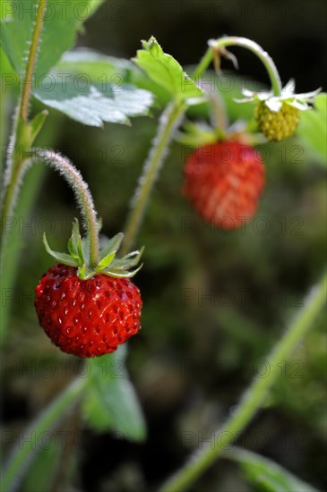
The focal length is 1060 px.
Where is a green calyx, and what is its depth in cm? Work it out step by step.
Location: (105, 257)
Opposite edges: (44, 244), (141, 266)
Size in the image = √((141 - 44)² + (266 - 244)²) = 99 px
Physical size ≈ 1.4 cm
Depth = focal length × physical size / size in the image = 1060 × 1.4 / 99 = 15.0 cm
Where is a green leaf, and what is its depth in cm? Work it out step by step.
Location: (95, 101)
Opposite edges: (34, 94), (150, 106)
Size in the image = √((150 - 34)² + (106 - 94)²) = 117 px
Physical size ≈ 1.7 cm
Depth = focal length × physical size / size in the image = 1060 × 1.7 / 117 = 15.4 cm
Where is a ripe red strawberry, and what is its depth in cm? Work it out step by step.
Location: (89, 297)
Opposite edges: (76, 220), (83, 356)
Size in the image = √((83 - 76)² + (356 - 220)²) = 136 px
Physical size ≈ 1.8 cm
Depth = focal length × physical size / size in the image = 1060 × 1.8 / 136 = 14.0 cm
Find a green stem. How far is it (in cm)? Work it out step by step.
Location: (151, 170)
Opposite edges: (121, 254), (176, 102)
Size in the image = √((176 - 121)² + (254 - 102)²) = 162 px
Physical size ≈ 2.6 cm
Depth = focal length × physical size / size in the image = 1060 × 2.6 / 162 = 17.0 cm
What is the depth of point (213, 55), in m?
0.16
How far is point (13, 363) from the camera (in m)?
0.23
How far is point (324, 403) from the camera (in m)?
0.22
